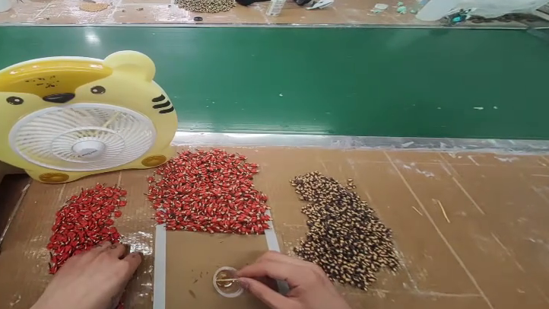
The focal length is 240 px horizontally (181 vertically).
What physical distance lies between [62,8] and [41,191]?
0.95 m

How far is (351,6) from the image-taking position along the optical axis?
1.04 metres

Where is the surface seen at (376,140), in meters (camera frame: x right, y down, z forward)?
(0.191, -0.043, 0.623)

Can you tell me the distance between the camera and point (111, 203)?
34.4cm

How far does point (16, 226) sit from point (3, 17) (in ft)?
3.27

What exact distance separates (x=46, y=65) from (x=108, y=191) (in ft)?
0.97

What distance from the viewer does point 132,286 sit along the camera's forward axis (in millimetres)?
317

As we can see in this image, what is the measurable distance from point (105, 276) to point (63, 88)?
267mm

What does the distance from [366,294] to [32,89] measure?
53.5cm

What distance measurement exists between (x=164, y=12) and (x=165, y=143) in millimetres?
803

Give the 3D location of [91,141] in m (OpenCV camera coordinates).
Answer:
(-0.214, -0.014, 0.240)

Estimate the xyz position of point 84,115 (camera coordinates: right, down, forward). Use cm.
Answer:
(-24.2, -6.4, 25.3)

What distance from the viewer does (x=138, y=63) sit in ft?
0.66

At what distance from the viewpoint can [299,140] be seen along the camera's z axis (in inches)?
22.03

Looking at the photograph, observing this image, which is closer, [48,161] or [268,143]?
[48,161]

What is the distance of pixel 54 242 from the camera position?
0.29m

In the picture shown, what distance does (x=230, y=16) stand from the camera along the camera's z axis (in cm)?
81.6

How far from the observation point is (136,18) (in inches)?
26.69

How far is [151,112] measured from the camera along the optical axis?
25.2 centimetres
